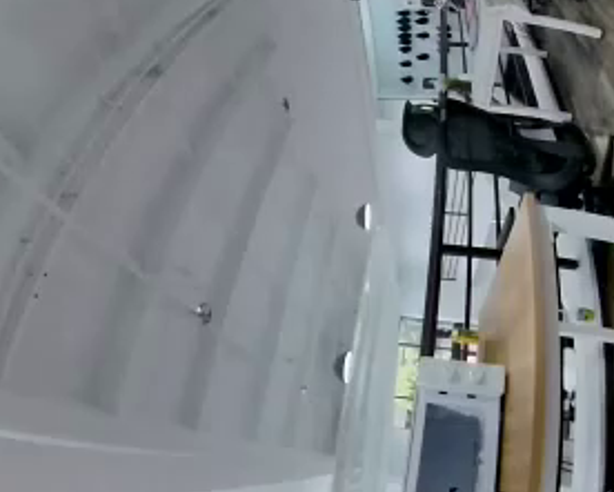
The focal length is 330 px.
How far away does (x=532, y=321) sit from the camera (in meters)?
0.659

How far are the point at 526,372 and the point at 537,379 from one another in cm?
6.5

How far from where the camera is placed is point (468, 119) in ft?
4.917

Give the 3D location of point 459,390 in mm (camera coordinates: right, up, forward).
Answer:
(413, -371, 785)

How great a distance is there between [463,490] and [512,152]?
55.14 inches

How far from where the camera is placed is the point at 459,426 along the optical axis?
29.46 inches

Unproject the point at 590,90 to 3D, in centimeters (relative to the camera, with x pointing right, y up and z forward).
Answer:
(180.6, 120.9, 187.9)

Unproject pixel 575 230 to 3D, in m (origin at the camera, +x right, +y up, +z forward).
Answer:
(0.750, 0.097, 0.818)

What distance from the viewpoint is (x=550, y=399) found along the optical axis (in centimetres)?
53.8

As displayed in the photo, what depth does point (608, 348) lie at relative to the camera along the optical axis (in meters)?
1.251

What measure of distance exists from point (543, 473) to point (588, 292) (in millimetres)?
1546

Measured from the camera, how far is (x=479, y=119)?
1489 millimetres

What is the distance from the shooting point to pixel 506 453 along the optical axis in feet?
2.079

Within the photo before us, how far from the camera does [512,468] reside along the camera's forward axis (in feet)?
1.848

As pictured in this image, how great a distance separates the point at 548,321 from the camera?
0.642m
